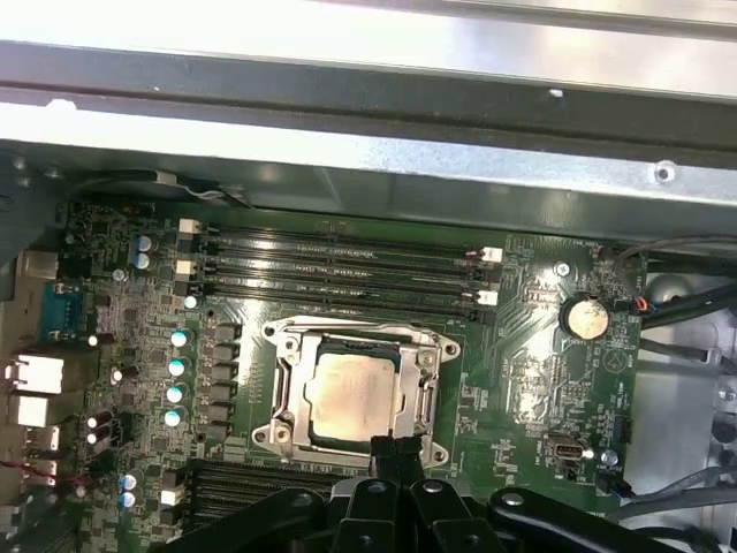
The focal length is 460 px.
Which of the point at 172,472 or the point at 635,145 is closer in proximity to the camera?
the point at 635,145

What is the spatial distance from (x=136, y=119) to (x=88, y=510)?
0.24 meters

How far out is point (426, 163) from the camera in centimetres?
8.7

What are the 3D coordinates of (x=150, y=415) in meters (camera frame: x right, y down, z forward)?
(-0.114, 0.071, 0.241)

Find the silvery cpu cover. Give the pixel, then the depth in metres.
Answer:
(423, 391), 0.230 metres

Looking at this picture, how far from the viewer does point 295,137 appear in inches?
3.42

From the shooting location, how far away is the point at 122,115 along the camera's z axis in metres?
0.09

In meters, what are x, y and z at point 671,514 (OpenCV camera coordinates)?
(0.168, 0.128, 0.248)

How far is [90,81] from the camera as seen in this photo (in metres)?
0.09

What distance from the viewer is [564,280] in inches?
9.18

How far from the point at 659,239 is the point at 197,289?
0.22 metres

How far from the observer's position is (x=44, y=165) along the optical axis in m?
0.18

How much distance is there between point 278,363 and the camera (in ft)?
0.77

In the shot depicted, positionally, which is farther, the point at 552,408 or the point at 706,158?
the point at 552,408

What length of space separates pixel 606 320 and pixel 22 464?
300 mm

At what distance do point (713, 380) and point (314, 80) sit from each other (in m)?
0.27

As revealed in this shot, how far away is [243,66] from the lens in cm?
8.6
